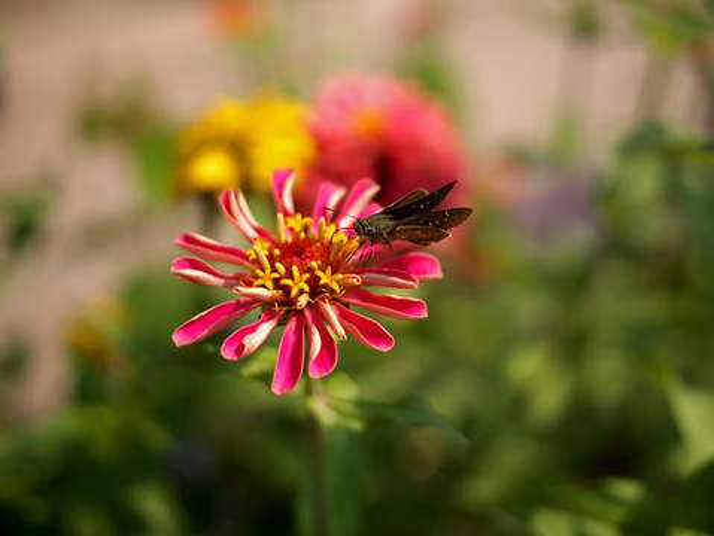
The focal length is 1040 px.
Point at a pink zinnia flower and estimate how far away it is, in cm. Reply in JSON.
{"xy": [300, 280], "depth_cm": 21.0}
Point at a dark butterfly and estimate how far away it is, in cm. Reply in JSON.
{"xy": [412, 219], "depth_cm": 21.1}
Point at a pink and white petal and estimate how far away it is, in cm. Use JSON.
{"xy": [212, 320], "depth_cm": 20.5}
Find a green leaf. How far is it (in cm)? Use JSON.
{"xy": [377, 411], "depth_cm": 21.9}
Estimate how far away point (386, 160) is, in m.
0.324
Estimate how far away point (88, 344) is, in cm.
32.2
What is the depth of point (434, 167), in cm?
32.9
